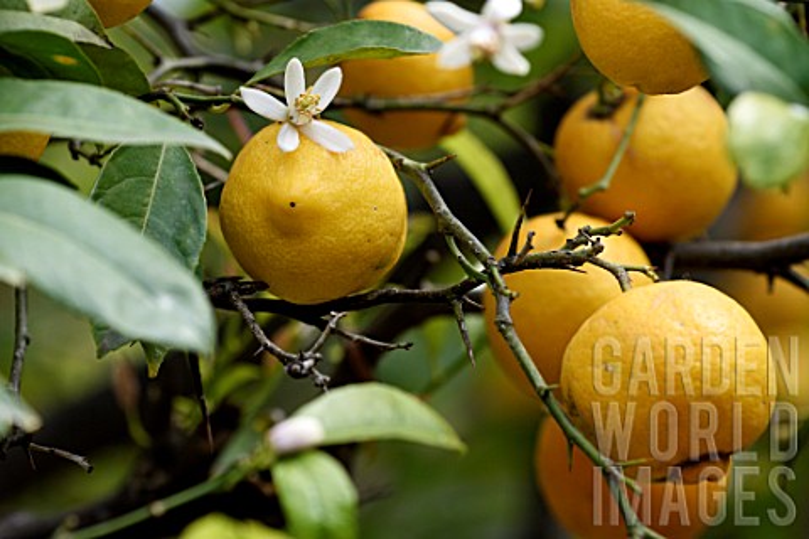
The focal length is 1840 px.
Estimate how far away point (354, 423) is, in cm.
77.2
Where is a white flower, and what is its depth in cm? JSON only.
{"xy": [300, 108], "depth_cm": 65.1}
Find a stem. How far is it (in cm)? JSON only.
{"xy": [616, 155], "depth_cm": 80.1}
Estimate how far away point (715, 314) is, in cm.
63.8
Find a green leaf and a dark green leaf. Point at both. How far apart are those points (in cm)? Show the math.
Green leaf: at (351, 44), depth ≈ 66.7 cm
Dark green leaf: at (154, 211), depth ≈ 63.7 cm
Gap across the image ≈ 9.1 cm
Depth gap = 66.7 - 63.7 = 3.0 cm
Straight-line distance = sqrt(gap across the image^2 + depth gap^2) = sqrt(9.1^2 + 3.0^2) = 9.6 cm
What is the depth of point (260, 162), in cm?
64.8
